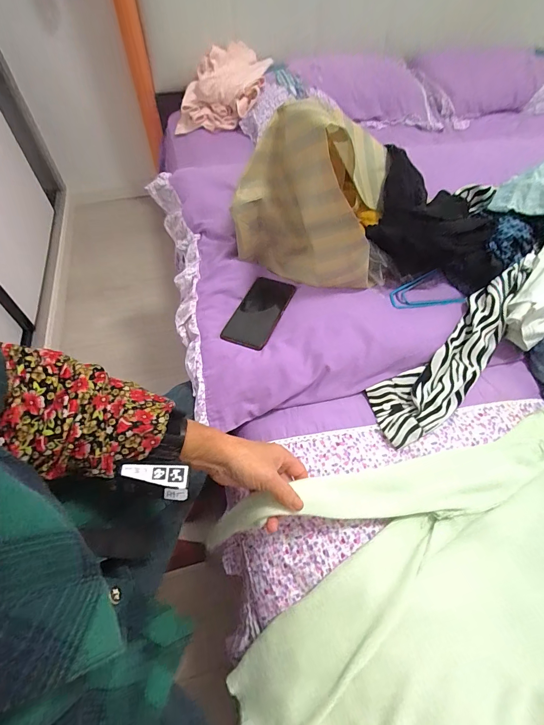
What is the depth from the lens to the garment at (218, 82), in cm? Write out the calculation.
Opposite edges: (239, 41), (189, 133)
Real size across the view ≈ 38.7 cm
Size in the image = √((239 − 189)² + (133 − 41)²) = 105 px
Focal length ≈ 340 px
Depth = focal length × real size / size in the image = 340 × 38.7 / 105 = 125.3 cm
